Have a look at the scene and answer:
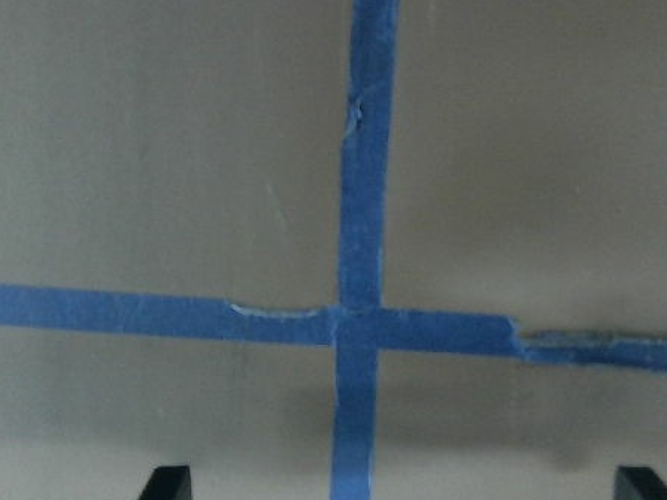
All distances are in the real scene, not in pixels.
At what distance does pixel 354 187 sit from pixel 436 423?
62 mm

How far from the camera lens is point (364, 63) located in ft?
0.506

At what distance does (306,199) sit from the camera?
0.161m

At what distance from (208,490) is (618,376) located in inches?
4.15

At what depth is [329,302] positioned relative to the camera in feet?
0.544

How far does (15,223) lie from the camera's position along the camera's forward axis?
0.164 meters

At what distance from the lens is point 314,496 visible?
0.577 ft

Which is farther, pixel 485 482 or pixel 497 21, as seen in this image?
pixel 485 482

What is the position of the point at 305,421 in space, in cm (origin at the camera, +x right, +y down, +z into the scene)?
(-0.7, 4.2, 17.2)

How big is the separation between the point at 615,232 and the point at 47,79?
0.445 ft

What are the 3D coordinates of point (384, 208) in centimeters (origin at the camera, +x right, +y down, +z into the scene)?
(1.2, -1.0, 16.1)

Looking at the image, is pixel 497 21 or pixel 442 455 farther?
pixel 442 455

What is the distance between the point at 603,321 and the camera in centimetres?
16.4

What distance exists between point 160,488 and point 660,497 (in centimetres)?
9.5

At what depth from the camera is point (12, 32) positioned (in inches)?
6.12

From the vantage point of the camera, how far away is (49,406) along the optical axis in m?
0.174

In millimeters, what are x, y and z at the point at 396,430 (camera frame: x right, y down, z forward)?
(16, 45, 172)

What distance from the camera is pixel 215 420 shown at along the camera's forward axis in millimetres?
173

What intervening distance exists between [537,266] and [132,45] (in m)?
0.106

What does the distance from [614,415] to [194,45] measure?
0.133 metres
